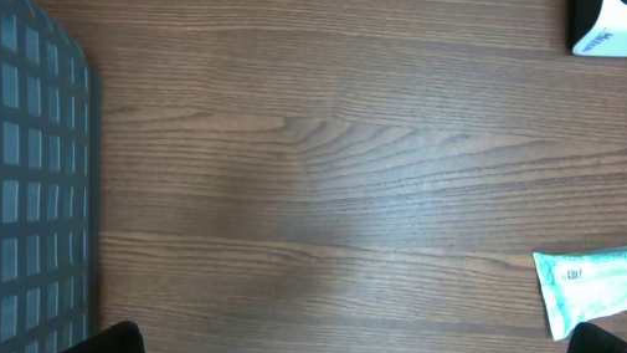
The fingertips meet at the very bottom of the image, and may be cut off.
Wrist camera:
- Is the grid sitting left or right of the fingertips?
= left
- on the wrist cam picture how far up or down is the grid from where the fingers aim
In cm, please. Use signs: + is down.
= -3.5
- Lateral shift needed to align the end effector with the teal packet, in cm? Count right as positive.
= 25.3
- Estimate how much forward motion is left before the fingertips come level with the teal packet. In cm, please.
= 25.4
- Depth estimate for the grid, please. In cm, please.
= 26.0
